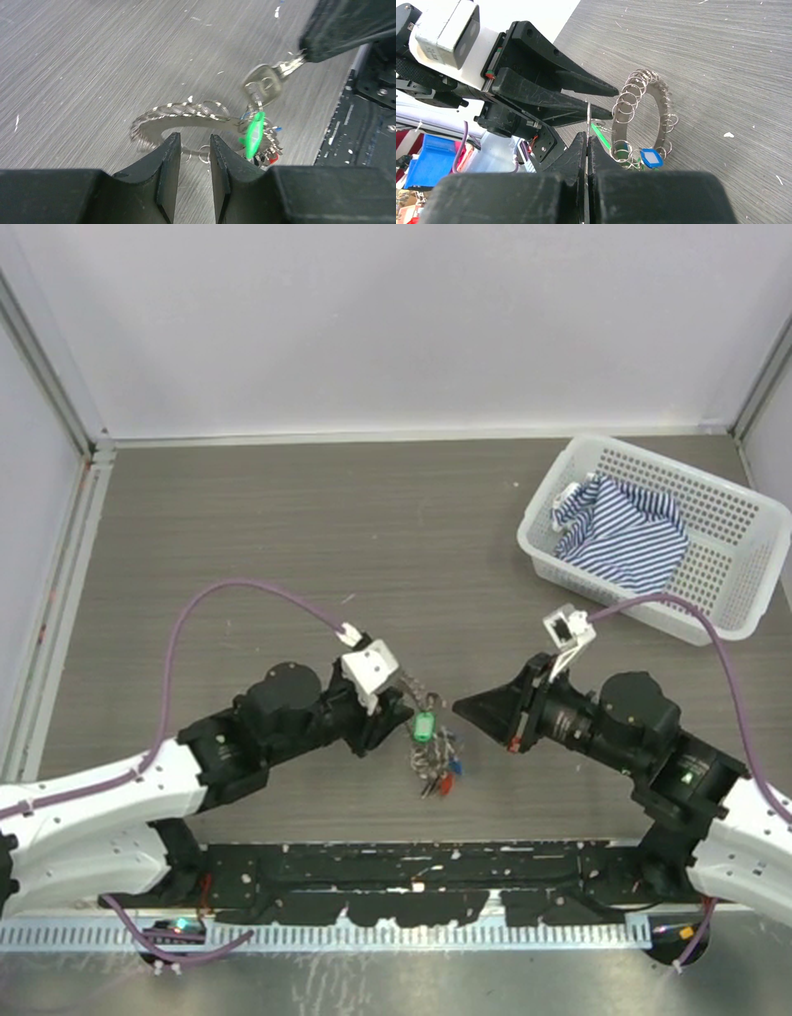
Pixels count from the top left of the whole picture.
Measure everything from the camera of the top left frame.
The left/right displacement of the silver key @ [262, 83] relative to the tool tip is 4 cm to the right.
